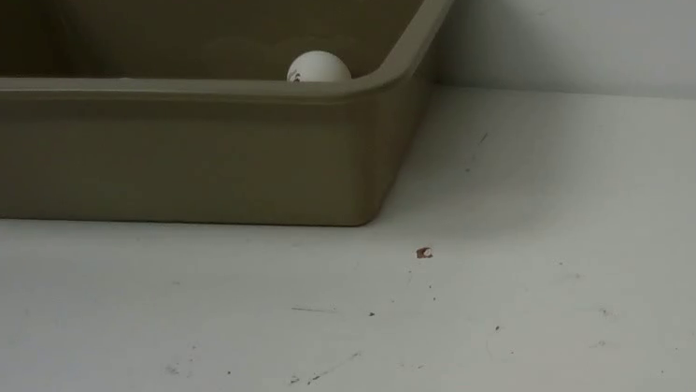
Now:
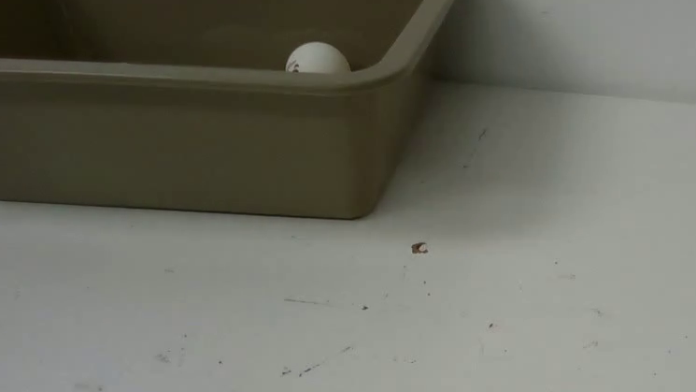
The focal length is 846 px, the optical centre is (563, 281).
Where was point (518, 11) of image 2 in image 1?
[515, 13]
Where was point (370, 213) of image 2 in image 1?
[374, 220]
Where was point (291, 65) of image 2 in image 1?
[293, 75]
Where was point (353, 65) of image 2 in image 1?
[354, 73]
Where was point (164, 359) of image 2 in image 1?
[173, 371]
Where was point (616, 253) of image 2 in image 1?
[619, 252]
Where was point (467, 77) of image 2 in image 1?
[468, 80]
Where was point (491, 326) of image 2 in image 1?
[496, 328]
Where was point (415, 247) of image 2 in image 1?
[419, 252]
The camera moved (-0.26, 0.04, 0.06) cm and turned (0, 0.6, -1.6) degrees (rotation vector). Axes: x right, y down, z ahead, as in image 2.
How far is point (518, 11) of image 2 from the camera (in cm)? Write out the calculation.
Match in image 1: (515, 13)
Lens distortion: small
Corrected for the turn = (515, 13) rotated by (0, -0.6, 1.6) degrees = (514, 11)
Disparity in x = 514 - 518 = -4 px, too small to triangulate
Depth by eye: about 56.4 cm
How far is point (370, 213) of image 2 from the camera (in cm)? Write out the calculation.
Match in image 1: (374, 220)
Lens distortion: small
Corrected for the turn = (374, 220) rotated by (0, -0.6, 1.6) degrees = (366, 214)
Disparity in x = 366 - 370 = -4 px, too small to triangulate
Depth by eye: about 45.4 cm
